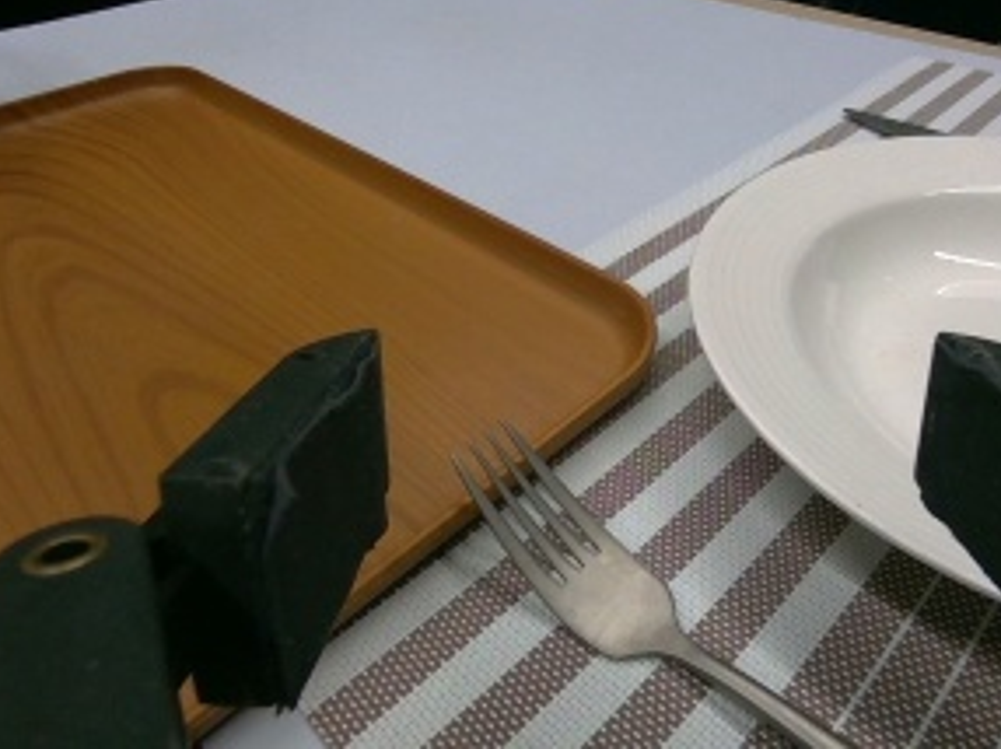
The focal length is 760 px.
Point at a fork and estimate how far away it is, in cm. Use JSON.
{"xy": [600, 589], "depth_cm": 17.7}
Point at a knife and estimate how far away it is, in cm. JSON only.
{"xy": [862, 117], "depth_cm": 38.1}
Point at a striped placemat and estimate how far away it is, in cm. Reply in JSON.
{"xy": [894, 652], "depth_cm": 16.5}
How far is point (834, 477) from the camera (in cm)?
16.1
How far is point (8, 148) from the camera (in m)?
0.372
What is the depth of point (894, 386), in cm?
22.3
